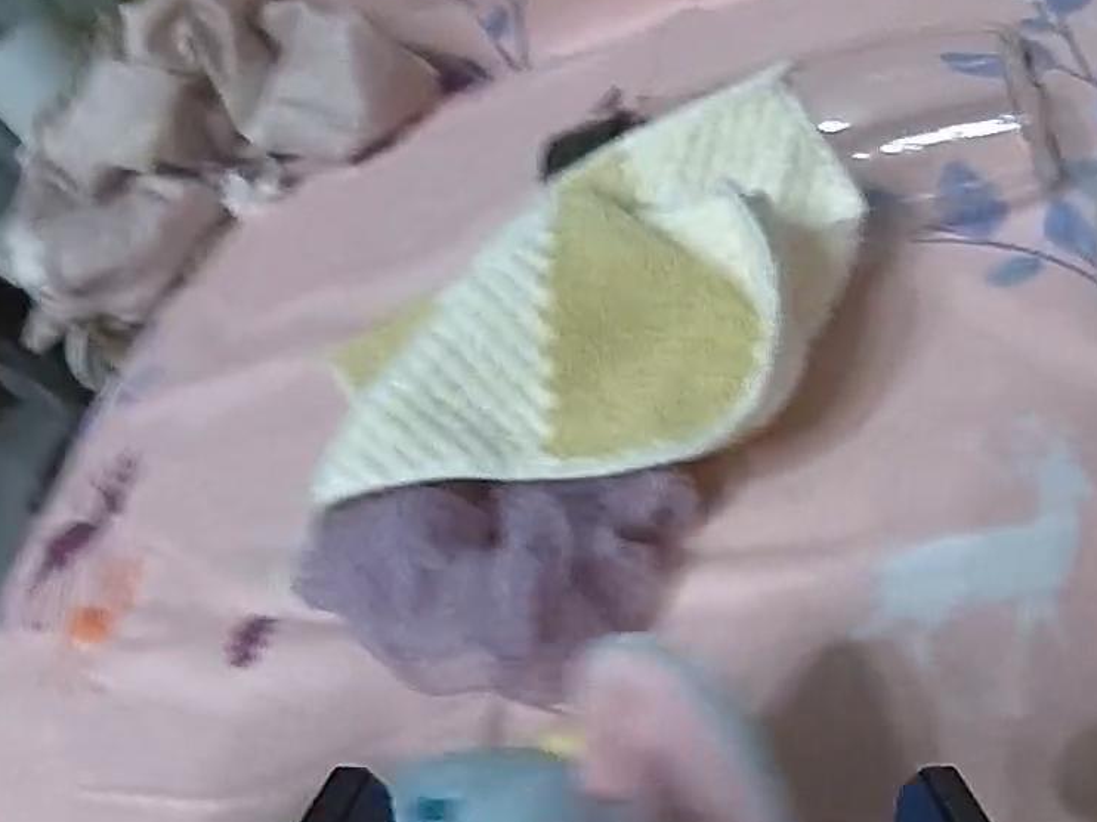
If the robot turned its wrist camera as little as possible so that the crumpled pink cloth near (185, 124) ended up dead centre, would it turn right or left?
Answer:
left
After a pan to centre the crumpled pink cloth near (185, 124) that stops halfway, on which side of centre does the crumpled pink cloth near (185, 124) remain, left or right?
Answer:
left
